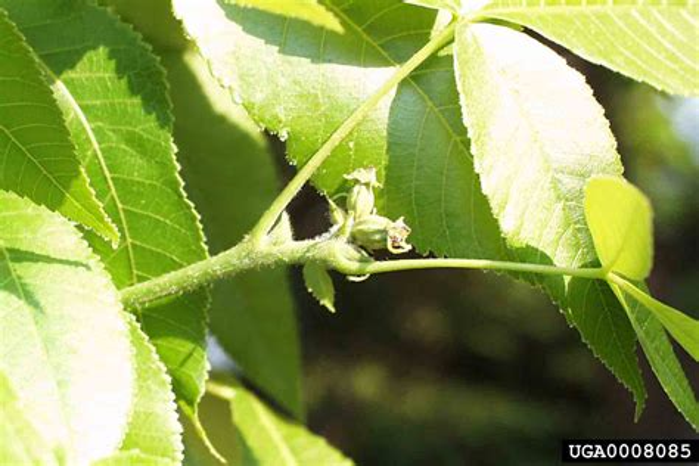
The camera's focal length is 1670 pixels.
* **the point at (267, 3) to the immature nut at (381, 233) straight line (cm):** 5.4
* **the flower cluster distance to camera (cm):** 33.8
* **the leaf stalk at (345, 131) to the point at (120, 378) dist (cm):** 7.0
* **viewer distance to the immature nut at (381, 233) (cm):** 33.6
